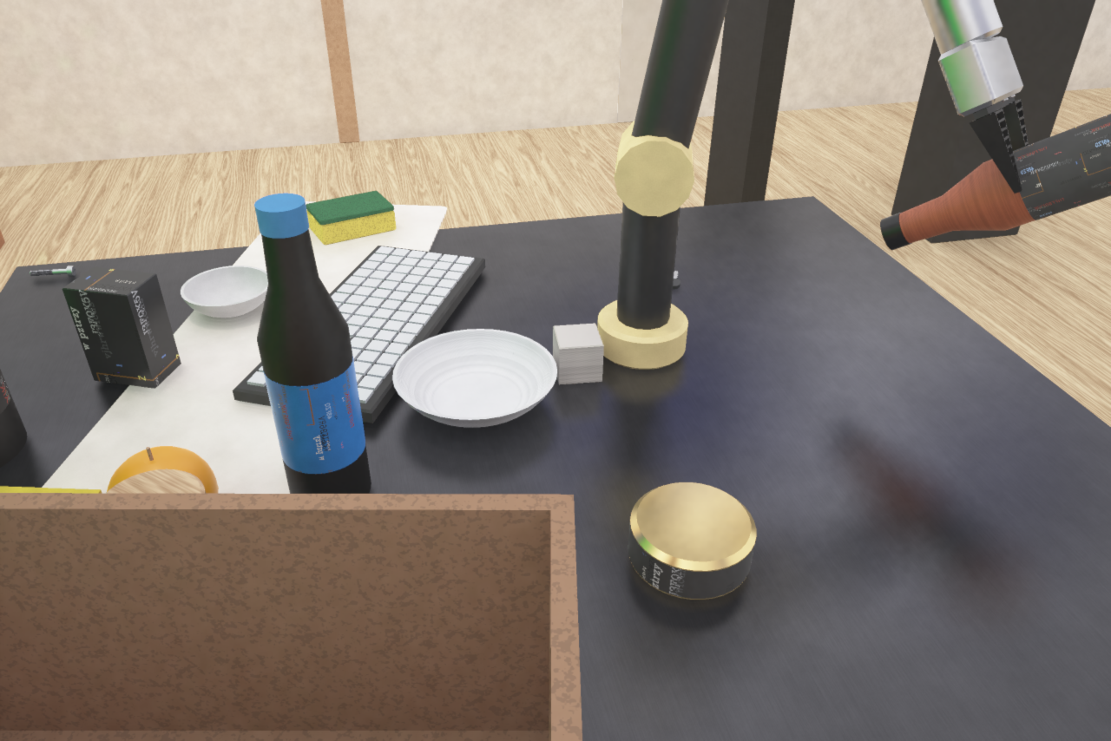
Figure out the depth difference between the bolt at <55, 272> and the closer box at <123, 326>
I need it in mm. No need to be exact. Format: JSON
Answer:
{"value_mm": 210}
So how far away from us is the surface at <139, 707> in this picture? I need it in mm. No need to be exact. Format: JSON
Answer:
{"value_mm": 465}
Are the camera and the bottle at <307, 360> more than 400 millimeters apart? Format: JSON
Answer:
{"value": true}
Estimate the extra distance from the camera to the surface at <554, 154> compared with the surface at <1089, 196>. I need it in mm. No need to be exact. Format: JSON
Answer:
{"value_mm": 2794}
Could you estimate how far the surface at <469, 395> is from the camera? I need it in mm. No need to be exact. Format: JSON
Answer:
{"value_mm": 750}
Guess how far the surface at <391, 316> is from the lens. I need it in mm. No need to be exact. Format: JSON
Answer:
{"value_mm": 838}
